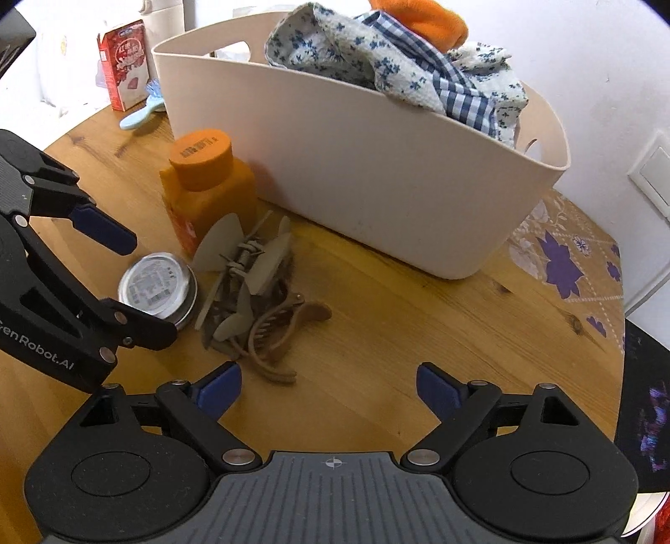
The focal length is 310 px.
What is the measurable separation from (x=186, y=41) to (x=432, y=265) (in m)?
0.26

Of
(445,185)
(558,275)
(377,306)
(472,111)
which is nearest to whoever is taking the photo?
(472,111)

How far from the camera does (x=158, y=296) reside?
6.09 inches

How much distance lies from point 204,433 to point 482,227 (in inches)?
5.94

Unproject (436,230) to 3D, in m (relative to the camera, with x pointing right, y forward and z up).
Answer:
(0.056, 0.161, 0.031)

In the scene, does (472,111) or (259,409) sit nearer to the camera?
(472,111)

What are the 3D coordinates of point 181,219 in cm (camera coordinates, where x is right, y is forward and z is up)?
(-8.2, 15.1, 3.7)

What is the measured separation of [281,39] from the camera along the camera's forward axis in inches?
4.22

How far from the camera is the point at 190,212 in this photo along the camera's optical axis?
146 millimetres

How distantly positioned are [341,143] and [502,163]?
3.00 inches

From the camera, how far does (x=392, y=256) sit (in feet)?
0.66

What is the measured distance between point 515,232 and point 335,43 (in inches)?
9.04

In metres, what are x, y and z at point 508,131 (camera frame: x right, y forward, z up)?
(0.095, 0.133, 0.085)

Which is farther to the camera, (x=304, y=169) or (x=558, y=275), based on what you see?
(x=558, y=275)

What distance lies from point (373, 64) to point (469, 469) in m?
0.13

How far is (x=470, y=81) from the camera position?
0.12 meters

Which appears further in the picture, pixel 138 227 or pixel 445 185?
pixel 138 227

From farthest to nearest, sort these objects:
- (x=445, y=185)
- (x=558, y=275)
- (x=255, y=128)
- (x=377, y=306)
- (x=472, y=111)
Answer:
1. (x=558, y=275)
2. (x=377, y=306)
3. (x=255, y=128)
4. (x=445, y=185)
5. (x=472, y=111)

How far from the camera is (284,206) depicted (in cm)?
20.7

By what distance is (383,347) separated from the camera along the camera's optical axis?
0.17m

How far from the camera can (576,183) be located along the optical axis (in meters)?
0.28

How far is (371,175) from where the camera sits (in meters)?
0.15

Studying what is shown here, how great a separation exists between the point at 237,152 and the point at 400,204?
0.356ft
